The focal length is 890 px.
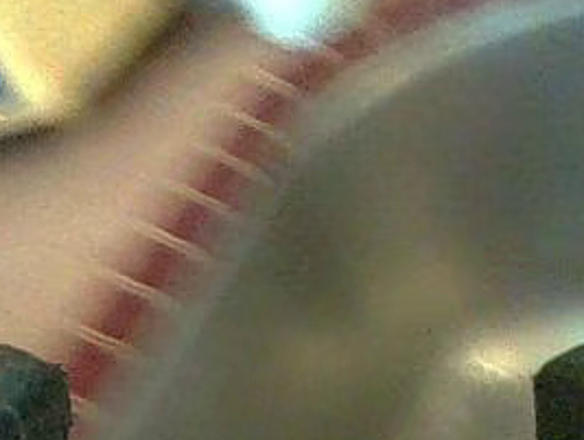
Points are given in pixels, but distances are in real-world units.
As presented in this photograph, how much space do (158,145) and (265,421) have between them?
0.093m

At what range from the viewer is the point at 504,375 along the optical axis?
329 millimetres

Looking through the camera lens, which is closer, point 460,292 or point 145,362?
point 145,362

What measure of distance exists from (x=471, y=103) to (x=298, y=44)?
0.061 meters

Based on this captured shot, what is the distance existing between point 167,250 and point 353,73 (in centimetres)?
9.6

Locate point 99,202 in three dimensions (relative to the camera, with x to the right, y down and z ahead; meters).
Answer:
(-0.058, -0.005, 0.263)

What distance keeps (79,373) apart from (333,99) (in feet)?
0.439

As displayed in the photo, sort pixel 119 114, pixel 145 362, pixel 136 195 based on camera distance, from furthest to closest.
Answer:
pixel 119 114, pixel 136 195, pixel 145 362

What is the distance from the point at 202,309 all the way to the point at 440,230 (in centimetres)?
9.9

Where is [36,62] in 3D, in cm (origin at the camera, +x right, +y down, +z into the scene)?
(-8.4, -5.1, 28.9)

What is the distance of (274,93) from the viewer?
11.53 inches

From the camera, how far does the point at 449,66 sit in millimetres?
289

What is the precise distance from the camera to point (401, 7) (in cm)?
30.1

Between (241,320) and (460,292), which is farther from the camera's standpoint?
(460,292)

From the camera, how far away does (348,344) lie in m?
0.300

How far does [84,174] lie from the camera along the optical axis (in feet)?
0.929

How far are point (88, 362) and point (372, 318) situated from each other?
0.122 meters

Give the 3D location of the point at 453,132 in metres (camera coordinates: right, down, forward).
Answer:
(0.052, -0.028, 0.296)

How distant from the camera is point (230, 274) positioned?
26.4 centimetres

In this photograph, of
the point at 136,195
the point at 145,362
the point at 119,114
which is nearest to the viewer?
the point at 145,362

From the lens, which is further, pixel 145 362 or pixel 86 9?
pixel 86 9

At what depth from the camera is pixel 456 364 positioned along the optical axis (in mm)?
329

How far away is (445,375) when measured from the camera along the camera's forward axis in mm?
328
